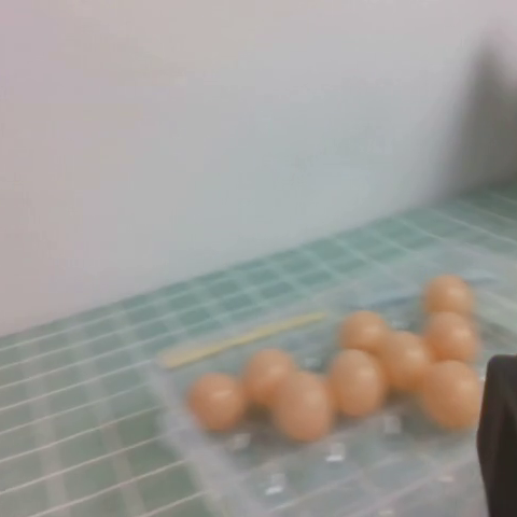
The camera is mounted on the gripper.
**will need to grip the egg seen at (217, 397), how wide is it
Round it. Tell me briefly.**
The egg seen at (217, 397) is approximately 4 centimeters in width.

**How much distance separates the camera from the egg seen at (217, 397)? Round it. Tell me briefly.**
The egg seen at (217, 397) appears at a camera distance of 47 centimeters.

